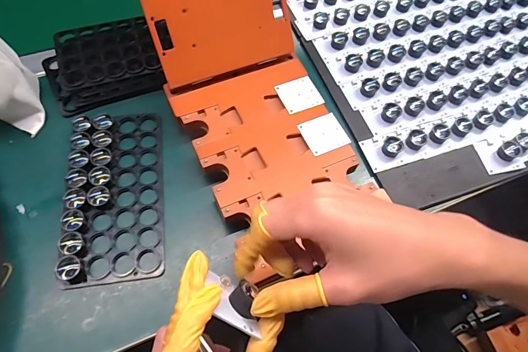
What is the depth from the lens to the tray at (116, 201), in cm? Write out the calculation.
Edge pixels: (104, 113), (104, 285)
Actual size across the view ≈ 18.5 cm
Apparent size = 285 - 113 = 172 px
Focal length ≈ 360 px
Distance from the camera = focal length * actual size / apparent size = 360 * 18.5 / 172 = 38.7 cm
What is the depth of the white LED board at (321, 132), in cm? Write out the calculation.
Edge pixels: (304, 141), (342, 127)
Actual size across the view ≈ 4.6 cm
Apparent size = sqrt((342 - 304)^2 + (141 - 127)^2) = 40 px
Distance from the camera = focal length * actual size / apparent size = 360 * 4.6 / 40 = 41.4 cm
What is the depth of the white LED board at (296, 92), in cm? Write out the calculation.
Edge pixels: (281, 101), (317, 89)
Actual size across the view ≈ 4.6 cm
Apparent size = sqrt((317 - 281)^2 + (101 - 89)^2) = 38 px
Distance from the camera = focal length * actual size / apparent size = 360 * 4.6 / 38 = 43.6 cm
